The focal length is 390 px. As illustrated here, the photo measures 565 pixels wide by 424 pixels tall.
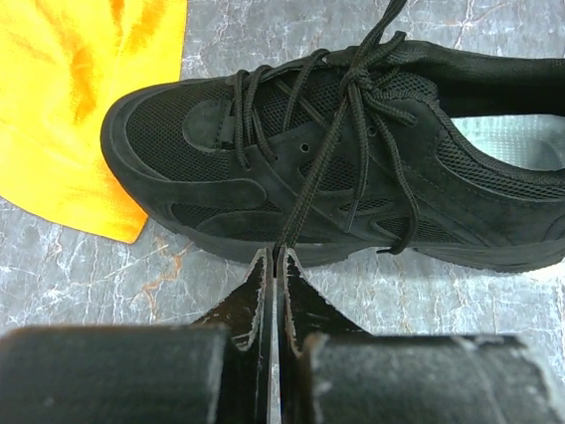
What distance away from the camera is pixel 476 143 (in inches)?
8.22

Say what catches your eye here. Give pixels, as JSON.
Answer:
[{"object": "taut lace", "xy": [312, 173]}]

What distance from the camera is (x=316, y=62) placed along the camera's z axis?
0.166 meters

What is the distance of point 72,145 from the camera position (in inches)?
9.64

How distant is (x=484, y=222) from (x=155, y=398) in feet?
0.562

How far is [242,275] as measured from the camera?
24.5 cm

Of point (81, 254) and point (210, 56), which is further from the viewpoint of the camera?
point (210, 56)

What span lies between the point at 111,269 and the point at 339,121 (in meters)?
0.179

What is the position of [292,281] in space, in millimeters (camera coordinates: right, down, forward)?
(3, 19, 109)

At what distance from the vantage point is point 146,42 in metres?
0.287

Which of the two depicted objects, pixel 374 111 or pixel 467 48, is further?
pixel 467 48

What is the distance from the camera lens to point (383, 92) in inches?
6.05

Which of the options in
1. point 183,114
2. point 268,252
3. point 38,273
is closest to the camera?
point 268,252

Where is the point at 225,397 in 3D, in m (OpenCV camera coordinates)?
(-0.006, 0.019, 0.039)

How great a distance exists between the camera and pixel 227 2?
0.302m

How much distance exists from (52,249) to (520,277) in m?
0.298

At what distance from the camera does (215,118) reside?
0.634 feet

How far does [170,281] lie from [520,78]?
0.717ft
